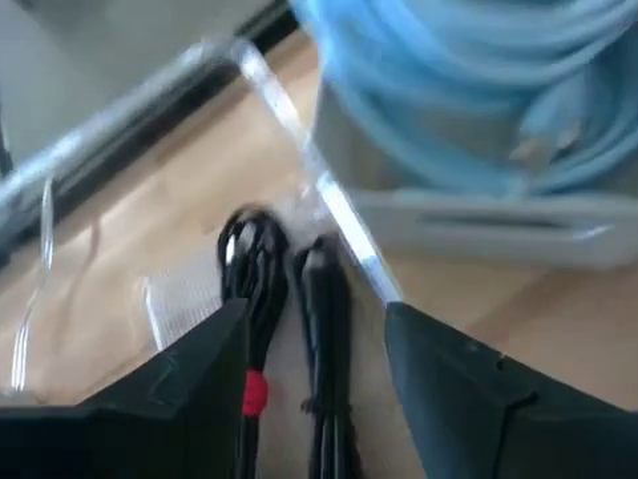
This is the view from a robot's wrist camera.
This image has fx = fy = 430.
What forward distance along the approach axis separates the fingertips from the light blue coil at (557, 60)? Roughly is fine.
73 mm
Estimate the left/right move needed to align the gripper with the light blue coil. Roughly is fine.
right by 92 mm
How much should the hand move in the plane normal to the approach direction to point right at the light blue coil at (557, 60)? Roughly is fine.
right by 92 mm; up by 65 mm
